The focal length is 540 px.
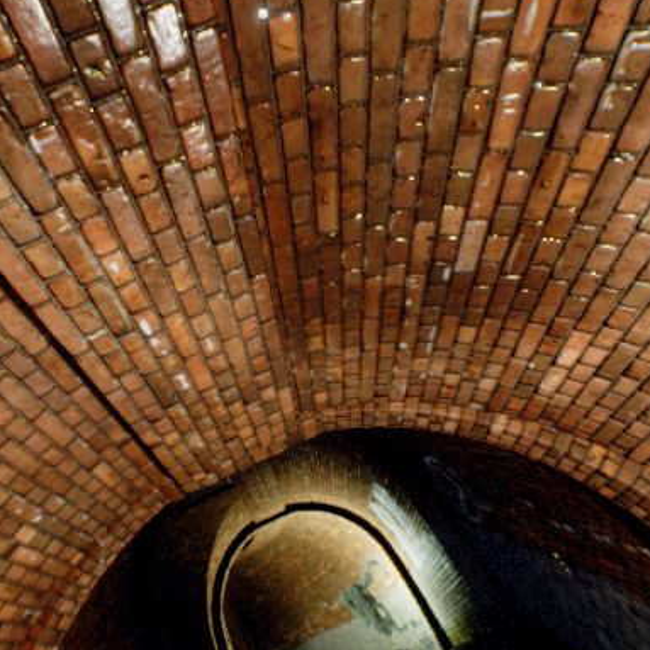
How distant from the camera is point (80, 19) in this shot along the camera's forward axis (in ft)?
3.80

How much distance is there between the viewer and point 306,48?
1568 mm

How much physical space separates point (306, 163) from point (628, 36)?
0.92 meters

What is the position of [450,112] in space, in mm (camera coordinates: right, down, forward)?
(372, -652, 1807)

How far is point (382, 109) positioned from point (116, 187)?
0.86 metres

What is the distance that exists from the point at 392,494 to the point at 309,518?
16.1ft

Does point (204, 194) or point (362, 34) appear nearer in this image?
point (362, 34)

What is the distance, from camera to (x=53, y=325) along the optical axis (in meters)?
1.74

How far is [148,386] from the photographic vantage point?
2265 mm

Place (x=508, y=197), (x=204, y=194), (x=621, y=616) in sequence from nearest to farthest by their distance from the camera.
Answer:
1. (x=204, y=194)
2. (x=508, y=197)
3. (x=621, y=616)

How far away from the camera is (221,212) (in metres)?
1.76

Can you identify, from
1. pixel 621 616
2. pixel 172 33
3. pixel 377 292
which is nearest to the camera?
pixel 172 33

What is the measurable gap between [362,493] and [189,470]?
8728mm

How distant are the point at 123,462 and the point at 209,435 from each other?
0.50 meters

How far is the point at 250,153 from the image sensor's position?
1.78m

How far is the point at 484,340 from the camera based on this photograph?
2.84 m

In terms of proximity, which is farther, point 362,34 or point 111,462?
point 111,462

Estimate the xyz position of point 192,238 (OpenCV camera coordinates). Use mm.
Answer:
(-447, -285, 1780)

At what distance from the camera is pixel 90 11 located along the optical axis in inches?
45.6

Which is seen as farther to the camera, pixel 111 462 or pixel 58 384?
pixel 111 462

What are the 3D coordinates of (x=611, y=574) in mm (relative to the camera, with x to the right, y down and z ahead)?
(2211, 1978, 4559)

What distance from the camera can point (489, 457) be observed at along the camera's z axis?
515 centimetres

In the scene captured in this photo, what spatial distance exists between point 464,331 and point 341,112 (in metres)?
1.40
